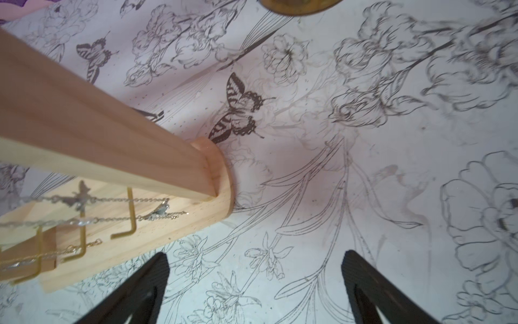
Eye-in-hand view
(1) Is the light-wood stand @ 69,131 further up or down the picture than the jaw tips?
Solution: Up
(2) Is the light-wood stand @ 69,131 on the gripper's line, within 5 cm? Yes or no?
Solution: No
